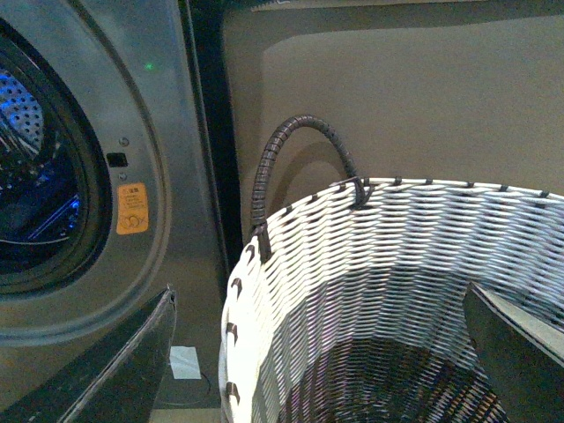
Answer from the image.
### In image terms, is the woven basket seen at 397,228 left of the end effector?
No.

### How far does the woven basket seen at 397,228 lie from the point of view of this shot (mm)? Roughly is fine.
404 millimetres.

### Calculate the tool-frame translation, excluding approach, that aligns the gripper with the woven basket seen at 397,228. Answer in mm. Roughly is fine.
123 millimetres to the right and 145 millimetres down.

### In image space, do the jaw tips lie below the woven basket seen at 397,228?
Yes.

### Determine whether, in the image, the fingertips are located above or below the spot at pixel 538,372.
Above.

